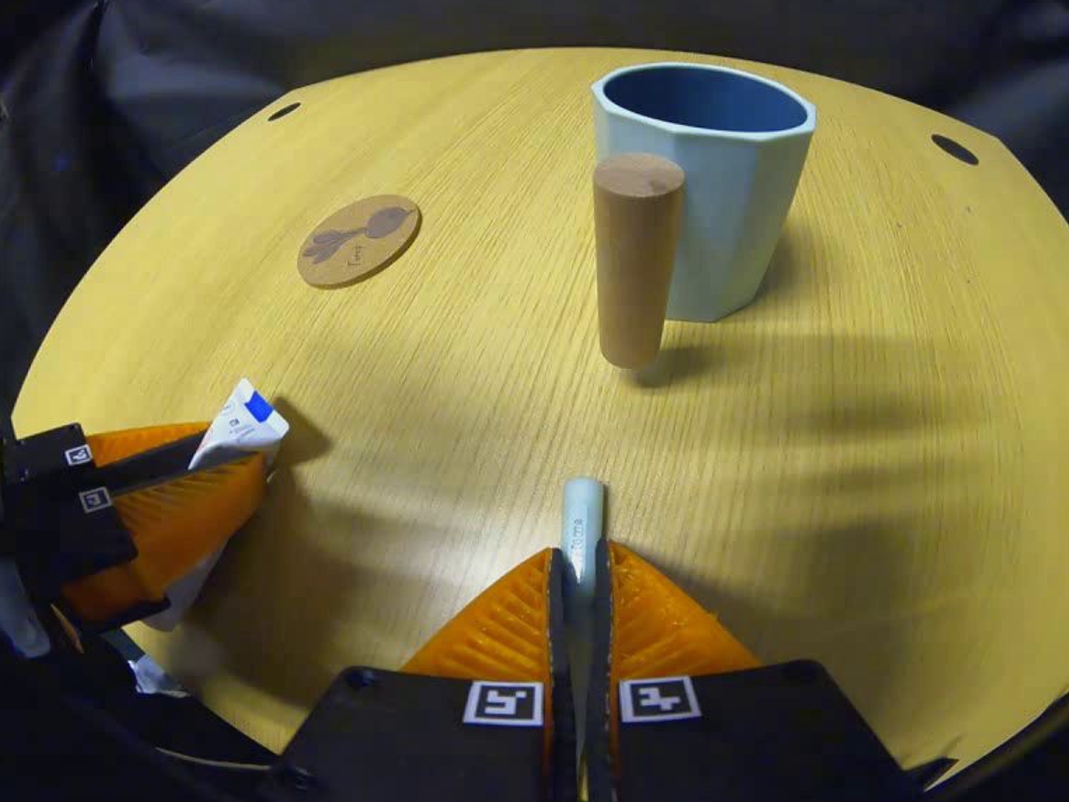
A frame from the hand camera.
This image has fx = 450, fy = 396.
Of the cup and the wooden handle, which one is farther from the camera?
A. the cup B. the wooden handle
A. the cup
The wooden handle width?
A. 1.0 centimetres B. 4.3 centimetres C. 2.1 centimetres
C. 2.1 centimetres
